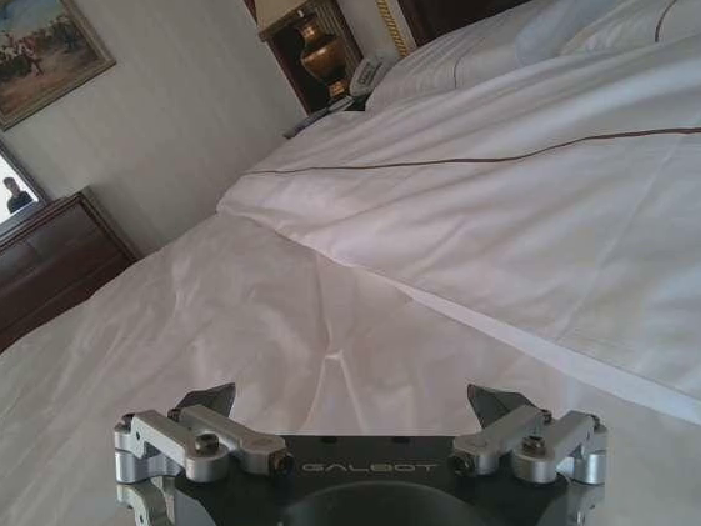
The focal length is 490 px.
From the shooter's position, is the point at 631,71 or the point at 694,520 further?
the point at 631,71

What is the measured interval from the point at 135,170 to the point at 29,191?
0.640 metres

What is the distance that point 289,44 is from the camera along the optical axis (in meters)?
3.277

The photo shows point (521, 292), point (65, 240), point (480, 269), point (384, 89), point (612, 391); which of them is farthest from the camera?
point (65, 240)

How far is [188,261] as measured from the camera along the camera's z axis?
44.25 inches

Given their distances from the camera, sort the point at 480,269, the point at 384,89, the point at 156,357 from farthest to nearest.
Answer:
the point at 384,89 → the point at 156,357 → the point at 480,269

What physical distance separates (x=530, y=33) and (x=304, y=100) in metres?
2.497

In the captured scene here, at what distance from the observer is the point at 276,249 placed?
37.42 inches

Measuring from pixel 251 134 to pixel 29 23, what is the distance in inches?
56.31

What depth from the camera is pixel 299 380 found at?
20.90 inches

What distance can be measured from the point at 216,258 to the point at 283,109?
8.894ft

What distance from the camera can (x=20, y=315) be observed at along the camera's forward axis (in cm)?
266.0

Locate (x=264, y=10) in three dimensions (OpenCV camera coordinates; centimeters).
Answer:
(-37.7, -109.9, 214.7)

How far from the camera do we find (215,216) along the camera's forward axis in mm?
1477

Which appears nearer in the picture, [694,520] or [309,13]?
[694,520]

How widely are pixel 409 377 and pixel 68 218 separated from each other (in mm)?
2790

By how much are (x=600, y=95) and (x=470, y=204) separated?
15.3 centimetres

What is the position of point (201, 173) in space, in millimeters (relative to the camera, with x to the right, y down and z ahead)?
(-1027, -619, 3360)

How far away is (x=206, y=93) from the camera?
3.277 meters

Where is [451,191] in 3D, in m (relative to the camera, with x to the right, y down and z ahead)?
(0.108, -0.076, 0.536)

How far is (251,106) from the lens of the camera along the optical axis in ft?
11.199

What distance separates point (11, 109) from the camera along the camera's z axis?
284.3 centimetres

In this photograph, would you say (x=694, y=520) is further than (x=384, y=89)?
No
